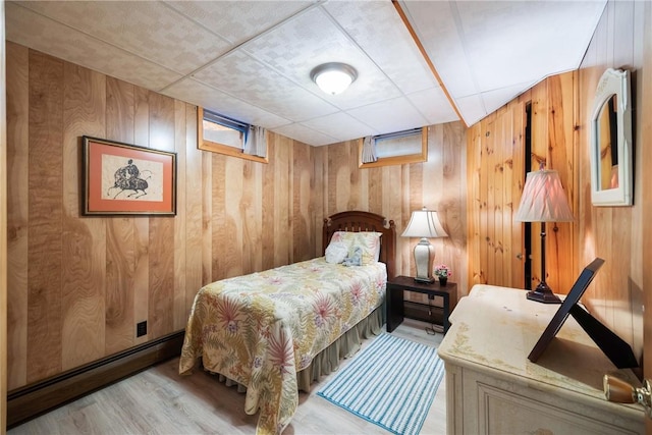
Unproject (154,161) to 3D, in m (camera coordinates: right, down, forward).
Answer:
(-1.53, -0.50, 2.33)

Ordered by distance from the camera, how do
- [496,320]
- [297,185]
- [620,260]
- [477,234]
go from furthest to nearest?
1. [297,185]
2. [477,234]
3. [496,320]
4. [620,260]

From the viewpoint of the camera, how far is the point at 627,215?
921 millimetres

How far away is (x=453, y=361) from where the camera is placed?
938 millimetres

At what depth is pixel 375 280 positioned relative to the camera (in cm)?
291

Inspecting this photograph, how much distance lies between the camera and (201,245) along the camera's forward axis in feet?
8.82

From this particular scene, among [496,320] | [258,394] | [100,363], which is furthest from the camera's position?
[100,363]

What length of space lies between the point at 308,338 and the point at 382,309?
1466mm

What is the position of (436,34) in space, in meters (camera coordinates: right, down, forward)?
(0.58, -0.97, 1.38)

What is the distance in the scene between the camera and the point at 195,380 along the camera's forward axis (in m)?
2.07

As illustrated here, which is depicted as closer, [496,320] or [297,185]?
[496,320]

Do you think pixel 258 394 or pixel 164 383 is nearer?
pixel 258 394

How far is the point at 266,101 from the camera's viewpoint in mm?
2520

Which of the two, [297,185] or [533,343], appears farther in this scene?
[297,185]

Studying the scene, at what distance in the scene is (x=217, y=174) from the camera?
9.33 feet

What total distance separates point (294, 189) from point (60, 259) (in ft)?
8.36

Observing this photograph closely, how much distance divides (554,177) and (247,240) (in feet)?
9.37

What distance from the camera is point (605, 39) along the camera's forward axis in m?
1.17

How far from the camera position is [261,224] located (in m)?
3.34

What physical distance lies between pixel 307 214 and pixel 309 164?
0.78 metres

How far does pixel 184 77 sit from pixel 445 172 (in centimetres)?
278

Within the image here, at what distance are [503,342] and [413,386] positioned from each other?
1229mm

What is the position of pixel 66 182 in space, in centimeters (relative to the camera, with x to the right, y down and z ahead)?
(-187, -25, 188)
